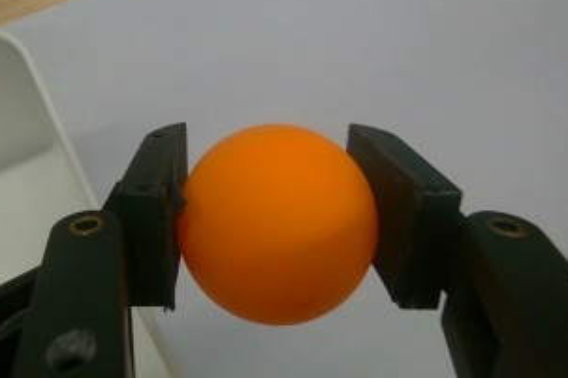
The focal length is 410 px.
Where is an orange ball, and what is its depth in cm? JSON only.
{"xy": [279, 219], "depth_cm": 8.0}
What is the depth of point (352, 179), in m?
0.088
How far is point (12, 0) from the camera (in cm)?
29.9
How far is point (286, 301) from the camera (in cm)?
8.1
